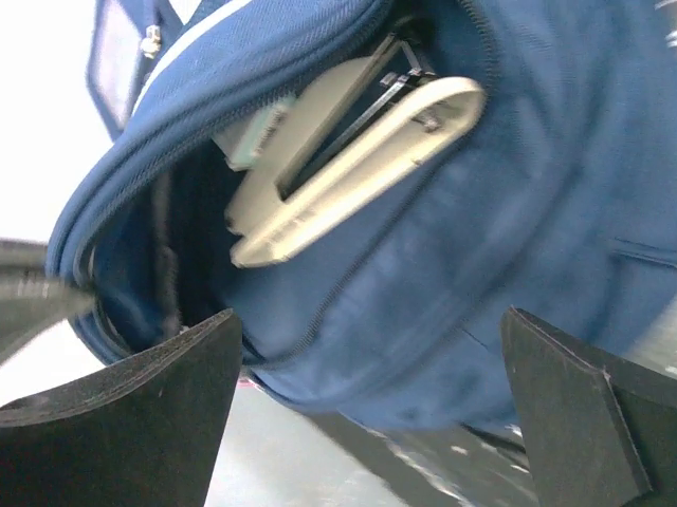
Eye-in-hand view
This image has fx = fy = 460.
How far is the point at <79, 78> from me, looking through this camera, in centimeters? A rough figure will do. 62 centimeters
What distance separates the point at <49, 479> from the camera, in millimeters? 64 millimeters
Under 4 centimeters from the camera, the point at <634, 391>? nope
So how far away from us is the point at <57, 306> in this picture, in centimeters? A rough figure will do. 16 centimeters
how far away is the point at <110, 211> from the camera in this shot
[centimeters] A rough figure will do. 14 centimeters
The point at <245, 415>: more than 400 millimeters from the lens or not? yep
